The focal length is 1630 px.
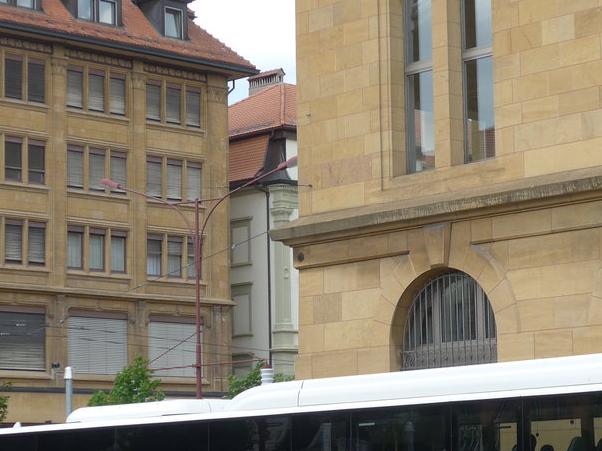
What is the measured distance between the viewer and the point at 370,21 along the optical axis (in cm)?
2666

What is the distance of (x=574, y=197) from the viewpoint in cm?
2316

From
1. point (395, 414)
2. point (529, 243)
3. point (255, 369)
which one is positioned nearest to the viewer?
point (395, 414)

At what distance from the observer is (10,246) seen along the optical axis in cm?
5905

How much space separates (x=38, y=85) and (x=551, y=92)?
39.5 metres

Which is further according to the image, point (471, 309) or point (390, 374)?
point (471, 309)

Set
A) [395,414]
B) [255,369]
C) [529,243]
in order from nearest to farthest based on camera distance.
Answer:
1. [395,414]
2. [529,243]
3. [255,369]

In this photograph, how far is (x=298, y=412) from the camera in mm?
17145

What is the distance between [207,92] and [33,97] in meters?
8.13

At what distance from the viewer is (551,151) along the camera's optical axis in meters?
23.8

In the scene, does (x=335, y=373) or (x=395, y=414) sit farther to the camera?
(x=335, y=373)

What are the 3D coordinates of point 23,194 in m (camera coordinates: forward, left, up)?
(59.70, 10.11, 1.12)

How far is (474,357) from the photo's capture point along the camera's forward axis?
980 inches

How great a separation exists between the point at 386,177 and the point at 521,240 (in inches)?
121

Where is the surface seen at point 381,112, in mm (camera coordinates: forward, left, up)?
(26279, -1297, 1816)

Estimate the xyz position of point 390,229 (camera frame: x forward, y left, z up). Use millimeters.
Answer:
(25864, -1424, -63)

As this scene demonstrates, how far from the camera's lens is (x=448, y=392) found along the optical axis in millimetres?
15803

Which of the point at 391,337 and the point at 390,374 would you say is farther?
the point at 391,337

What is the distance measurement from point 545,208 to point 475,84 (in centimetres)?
292

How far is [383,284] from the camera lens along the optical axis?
26039mm

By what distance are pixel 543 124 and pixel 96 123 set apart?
3992cm

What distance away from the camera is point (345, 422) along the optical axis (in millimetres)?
16660

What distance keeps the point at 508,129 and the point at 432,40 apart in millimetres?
2361
